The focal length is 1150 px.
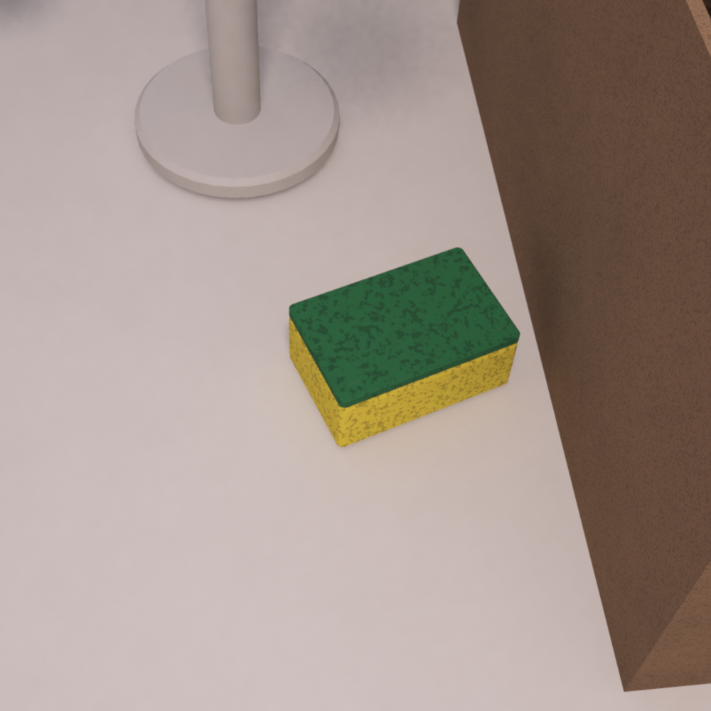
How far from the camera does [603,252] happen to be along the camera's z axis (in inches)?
16.91

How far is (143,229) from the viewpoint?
0.569 m

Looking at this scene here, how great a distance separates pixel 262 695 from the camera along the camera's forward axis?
1.426 ft

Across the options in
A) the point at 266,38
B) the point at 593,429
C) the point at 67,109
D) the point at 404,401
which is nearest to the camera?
the point at 593,429

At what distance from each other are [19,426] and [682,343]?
288mm

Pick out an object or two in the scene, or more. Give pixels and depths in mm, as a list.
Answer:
- sponge (401, 345): 486 mm

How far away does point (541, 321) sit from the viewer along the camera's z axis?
526mm

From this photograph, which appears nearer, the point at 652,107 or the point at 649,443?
the point at 652,107

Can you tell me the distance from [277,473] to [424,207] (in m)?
0.171

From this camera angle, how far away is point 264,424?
1.657ft

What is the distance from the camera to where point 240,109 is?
587mm

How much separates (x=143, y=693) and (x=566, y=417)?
208 mm

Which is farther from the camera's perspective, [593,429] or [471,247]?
[471,247]

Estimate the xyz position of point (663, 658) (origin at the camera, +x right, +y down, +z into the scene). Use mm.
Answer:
(111, 110, 415)

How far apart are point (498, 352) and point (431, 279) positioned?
0.045 metres

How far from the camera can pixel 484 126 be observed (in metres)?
0.616

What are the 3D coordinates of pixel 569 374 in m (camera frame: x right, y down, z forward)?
(0.091, 0.008, 0.486)

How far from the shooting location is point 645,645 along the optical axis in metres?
0.411
